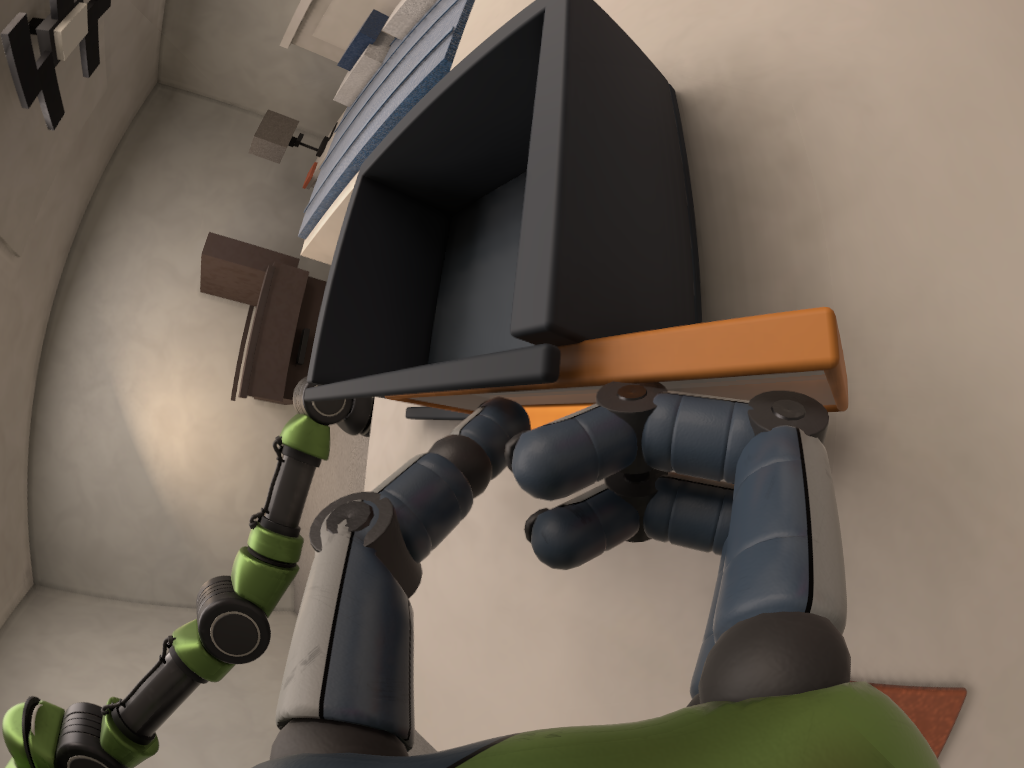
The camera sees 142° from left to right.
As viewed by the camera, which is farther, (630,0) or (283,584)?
(283,584)

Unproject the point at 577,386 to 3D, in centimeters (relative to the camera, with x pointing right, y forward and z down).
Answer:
(1.6, 10.3, 0.1)

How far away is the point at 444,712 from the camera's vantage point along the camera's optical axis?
0.764 ft

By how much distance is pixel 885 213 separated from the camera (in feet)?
0.338

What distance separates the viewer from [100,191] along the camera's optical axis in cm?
208.5

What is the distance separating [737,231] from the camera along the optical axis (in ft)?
0.504

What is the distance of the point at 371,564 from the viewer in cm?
6.8

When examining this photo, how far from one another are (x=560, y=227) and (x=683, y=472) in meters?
0.066

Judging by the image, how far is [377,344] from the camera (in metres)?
0.279

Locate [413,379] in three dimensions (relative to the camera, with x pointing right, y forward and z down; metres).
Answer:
(-0.033, 0.138, -0.002)

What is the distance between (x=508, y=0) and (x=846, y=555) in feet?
2.211

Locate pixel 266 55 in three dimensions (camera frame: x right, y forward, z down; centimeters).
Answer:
(-217.1, 237.4, -290.4)

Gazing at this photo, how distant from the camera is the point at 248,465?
3.122m

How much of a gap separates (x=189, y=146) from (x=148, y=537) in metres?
3.609

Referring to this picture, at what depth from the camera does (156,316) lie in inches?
101.91

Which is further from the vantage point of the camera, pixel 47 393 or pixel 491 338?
pixel 47 393

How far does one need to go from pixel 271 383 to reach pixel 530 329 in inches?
109.19

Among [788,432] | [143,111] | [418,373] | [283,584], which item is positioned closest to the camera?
[788,432]

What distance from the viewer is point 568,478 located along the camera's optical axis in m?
0.077

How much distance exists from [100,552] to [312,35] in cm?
458.5

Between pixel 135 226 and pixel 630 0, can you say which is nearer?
pixel 630 0

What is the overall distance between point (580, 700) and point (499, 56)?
326 millimetres

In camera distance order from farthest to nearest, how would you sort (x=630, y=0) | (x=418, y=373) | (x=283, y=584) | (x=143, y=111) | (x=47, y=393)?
(x=143, y=111), (x=47, y=393), (x=283, y=584), (x=630, y=0), (x=418, y=373)
